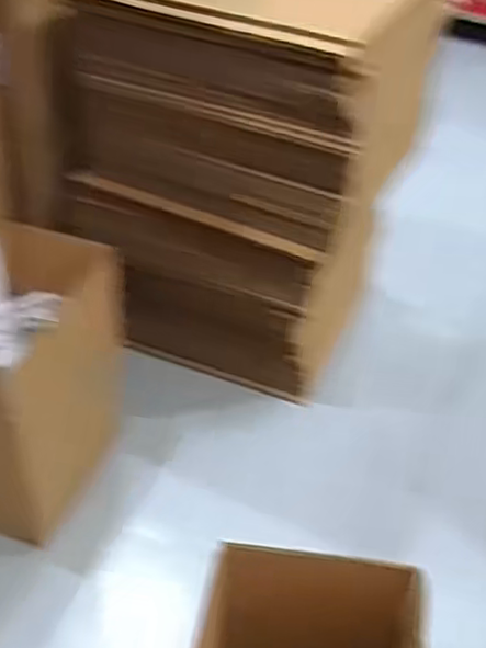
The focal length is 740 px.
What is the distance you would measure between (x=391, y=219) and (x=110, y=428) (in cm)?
103.7

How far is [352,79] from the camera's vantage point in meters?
1.02

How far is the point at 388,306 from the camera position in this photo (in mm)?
1629

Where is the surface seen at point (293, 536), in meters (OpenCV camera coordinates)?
(0.086, 0.363, 1.239)

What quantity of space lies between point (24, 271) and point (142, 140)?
0.28 meters

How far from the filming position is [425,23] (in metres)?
1.33

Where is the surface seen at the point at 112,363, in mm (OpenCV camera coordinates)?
(-197, 60, 1110)

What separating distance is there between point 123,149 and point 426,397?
0.72 metres

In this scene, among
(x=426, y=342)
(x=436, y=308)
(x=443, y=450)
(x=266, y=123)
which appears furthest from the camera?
(x=436, y=308)

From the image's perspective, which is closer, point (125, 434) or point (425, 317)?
point (125, 434)

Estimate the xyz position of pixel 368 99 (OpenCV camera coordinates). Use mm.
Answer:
(221, -396, 1350)

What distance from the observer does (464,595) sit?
1.15 metres

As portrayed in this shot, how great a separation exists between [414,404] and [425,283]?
436mm

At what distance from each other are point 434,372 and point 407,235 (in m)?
0.54

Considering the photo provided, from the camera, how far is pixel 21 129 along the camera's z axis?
1275 mm

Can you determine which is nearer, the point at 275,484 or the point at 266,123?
the point at 266,123

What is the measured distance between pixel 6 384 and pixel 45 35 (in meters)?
0.61

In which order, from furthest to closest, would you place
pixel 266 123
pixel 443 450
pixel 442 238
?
pixel 442 238, pixel 443 450, pixel 266 123

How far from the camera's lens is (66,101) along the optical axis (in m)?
1.31

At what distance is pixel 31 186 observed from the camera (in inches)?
52.90

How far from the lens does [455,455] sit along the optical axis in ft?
4.39

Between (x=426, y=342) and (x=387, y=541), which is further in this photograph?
(x=426, y=342)

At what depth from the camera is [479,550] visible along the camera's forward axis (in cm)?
120.1
